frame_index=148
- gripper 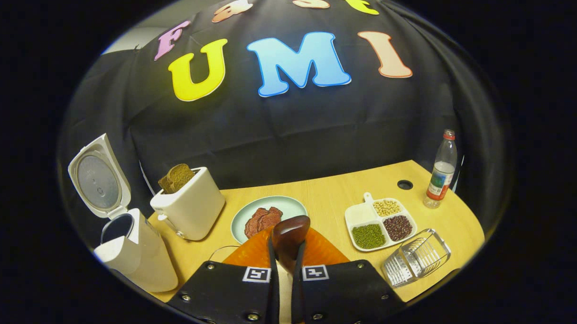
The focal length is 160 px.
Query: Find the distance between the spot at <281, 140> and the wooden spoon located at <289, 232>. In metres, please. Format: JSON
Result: {"answer_m": 0.502}
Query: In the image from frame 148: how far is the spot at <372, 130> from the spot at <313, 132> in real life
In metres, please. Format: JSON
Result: {"answer_m": 0.237}
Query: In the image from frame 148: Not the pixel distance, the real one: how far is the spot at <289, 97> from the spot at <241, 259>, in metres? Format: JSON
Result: {"answer_m": 0.545}
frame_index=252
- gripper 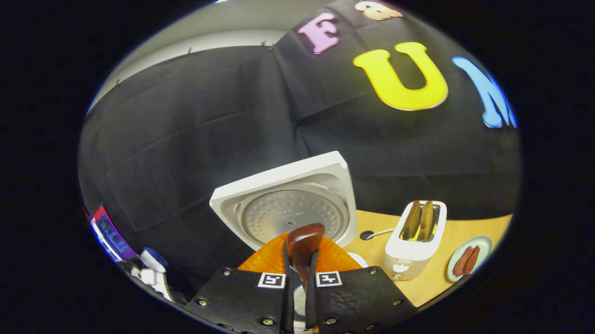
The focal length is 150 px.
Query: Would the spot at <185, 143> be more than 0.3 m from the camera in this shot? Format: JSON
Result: {"answer": true}
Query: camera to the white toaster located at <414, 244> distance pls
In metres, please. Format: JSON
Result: {"answer_m": 0.182}
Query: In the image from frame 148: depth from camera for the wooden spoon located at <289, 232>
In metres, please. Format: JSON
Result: {"answer_m": 0.087}
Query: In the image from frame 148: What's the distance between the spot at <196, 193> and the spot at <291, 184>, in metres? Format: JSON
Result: {"answer_m": 0.339}
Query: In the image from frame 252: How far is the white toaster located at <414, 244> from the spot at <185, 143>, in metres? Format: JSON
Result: {"answer_m": 1.104}
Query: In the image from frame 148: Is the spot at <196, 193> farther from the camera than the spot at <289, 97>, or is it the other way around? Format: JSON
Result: {"answer": "spot at <289, 97>"}
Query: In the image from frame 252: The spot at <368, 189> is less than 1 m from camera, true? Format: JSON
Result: {"answer": true}
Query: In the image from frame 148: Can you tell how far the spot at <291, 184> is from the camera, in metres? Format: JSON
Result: {"answer_m": 0.574}
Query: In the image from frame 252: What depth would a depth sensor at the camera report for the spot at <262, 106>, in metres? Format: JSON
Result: {"answer_m": 0.673}
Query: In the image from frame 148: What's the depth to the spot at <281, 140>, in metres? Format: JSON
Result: {"answer_m": 0.567}
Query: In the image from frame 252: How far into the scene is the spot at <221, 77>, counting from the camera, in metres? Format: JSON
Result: {"answer_m": 0.694}
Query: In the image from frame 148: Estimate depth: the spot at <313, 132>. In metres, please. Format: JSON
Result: {"answer_m": 0.547}
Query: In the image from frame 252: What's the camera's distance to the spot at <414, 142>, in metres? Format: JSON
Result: {"answer_m": 0.381}
